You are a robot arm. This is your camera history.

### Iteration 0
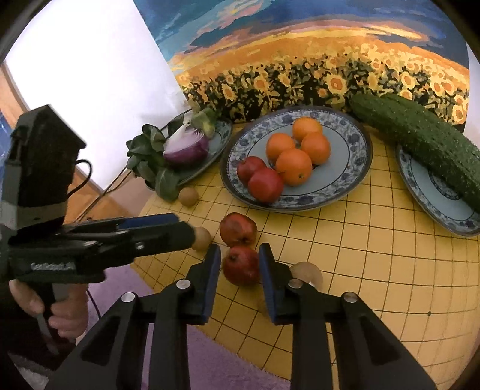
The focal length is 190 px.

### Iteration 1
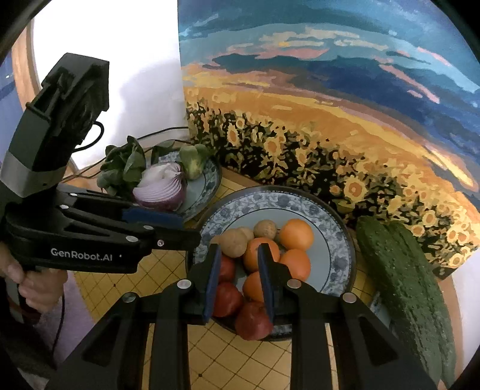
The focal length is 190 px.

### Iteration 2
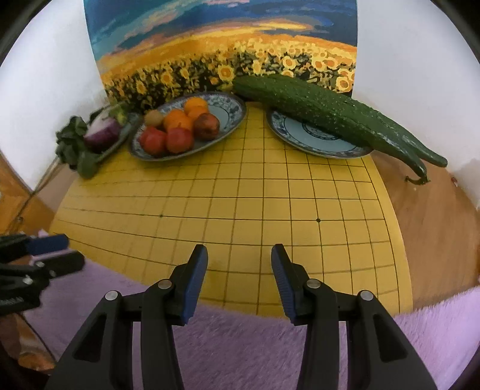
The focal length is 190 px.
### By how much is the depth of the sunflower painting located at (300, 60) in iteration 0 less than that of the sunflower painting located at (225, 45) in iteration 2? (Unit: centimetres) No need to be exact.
3


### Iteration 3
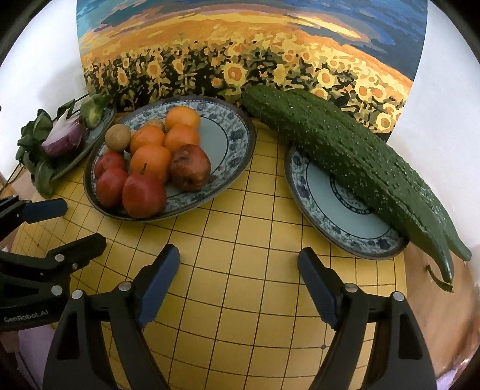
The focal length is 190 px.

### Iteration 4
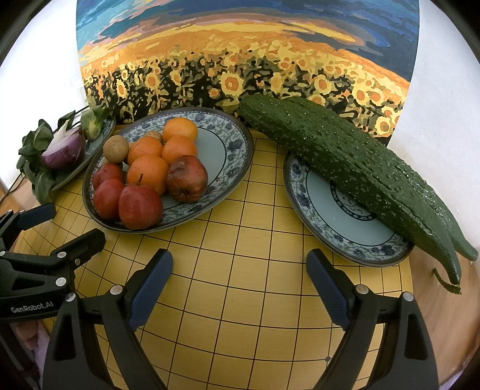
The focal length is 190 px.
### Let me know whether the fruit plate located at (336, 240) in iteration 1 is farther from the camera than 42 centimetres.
No.

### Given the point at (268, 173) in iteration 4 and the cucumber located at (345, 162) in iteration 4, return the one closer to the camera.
cucumber located at (345, 162) in iteration 4

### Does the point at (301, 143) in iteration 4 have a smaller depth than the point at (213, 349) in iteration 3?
No.

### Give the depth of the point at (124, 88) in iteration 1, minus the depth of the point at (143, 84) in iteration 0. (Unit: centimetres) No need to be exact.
-5

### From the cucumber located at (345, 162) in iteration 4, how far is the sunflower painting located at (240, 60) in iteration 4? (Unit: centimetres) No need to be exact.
16

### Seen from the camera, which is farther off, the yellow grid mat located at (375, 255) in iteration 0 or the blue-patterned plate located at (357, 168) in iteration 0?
blue-patterned plate

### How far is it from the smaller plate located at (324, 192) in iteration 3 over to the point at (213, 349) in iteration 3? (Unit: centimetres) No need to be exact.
15

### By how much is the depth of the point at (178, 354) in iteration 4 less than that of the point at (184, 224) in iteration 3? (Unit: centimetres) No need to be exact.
5

